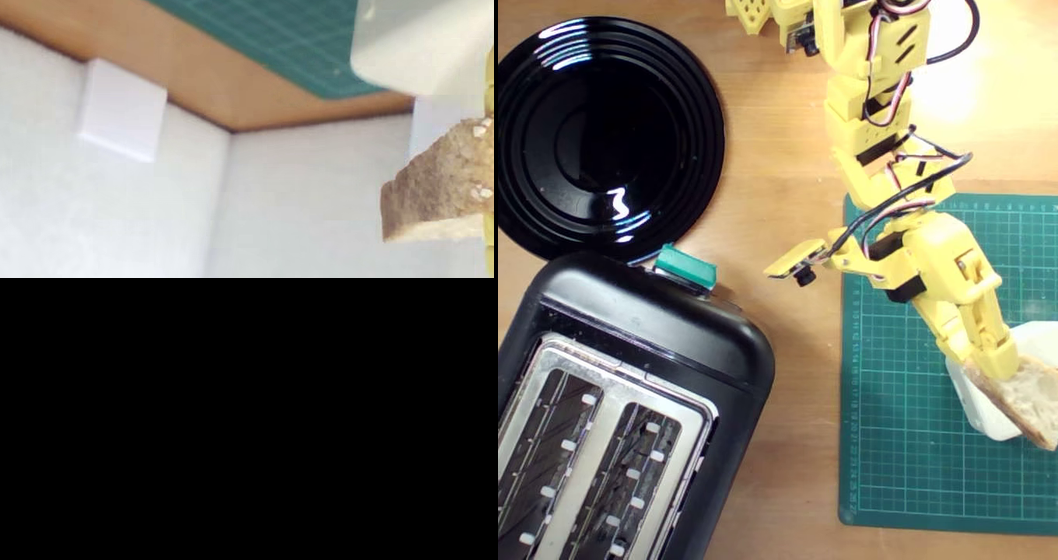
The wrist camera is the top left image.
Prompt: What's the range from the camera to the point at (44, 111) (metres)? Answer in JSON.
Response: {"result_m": 0.480}

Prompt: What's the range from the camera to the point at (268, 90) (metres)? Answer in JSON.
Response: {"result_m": 0.530}

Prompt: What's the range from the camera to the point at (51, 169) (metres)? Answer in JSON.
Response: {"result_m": 0.478}

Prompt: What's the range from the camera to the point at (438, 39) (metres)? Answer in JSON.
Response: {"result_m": 0.284}

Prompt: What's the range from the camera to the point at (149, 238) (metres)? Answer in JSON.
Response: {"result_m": 0.545}

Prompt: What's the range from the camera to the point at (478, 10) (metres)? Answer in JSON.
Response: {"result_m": 0.264}

